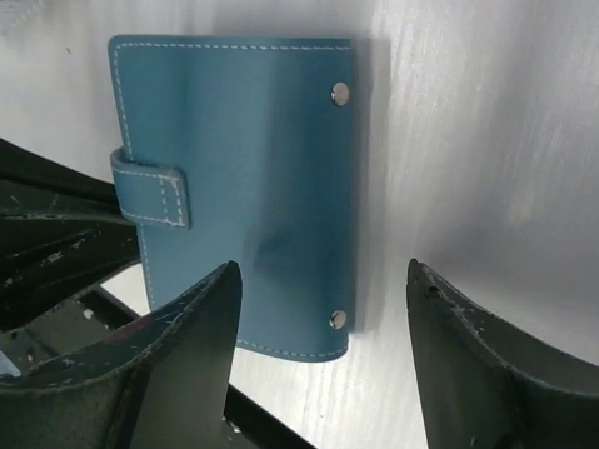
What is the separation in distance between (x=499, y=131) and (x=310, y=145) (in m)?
0.053

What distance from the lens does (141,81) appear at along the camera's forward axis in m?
0.160

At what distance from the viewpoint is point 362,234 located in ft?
0.536

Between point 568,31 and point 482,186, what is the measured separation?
0.044 m

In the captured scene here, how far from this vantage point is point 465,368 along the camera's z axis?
84 mm

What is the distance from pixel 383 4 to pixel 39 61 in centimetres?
21.3

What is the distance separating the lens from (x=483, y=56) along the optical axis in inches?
4.78

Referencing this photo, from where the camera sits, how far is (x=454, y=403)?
0.092m

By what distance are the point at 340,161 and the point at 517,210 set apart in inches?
2.08

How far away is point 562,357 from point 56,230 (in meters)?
0.174

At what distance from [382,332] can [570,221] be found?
75 millimetres

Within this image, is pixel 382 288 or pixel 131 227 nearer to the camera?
pixel 382 288

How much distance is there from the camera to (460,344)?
8.7 centimetres

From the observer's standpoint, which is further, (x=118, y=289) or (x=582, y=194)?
(x=118, y=289)

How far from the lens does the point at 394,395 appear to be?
0.573 feet

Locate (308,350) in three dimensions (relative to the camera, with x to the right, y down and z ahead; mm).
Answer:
(3, 43, 168)

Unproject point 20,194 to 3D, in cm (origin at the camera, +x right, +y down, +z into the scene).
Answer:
(-9.5, -1.0, 17.3)

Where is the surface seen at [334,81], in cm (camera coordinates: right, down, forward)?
(1.0, -4.1, 13.8)

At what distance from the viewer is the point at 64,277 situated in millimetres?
203

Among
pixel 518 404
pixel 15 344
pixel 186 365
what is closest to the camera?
pixel 518 404

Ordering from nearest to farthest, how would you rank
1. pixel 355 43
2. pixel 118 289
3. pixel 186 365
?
pixel 186 365, pixel 355 43, pixel 118 289

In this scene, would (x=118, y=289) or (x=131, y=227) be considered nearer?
(x=131, y=227)

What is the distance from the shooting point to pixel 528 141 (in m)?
0.120
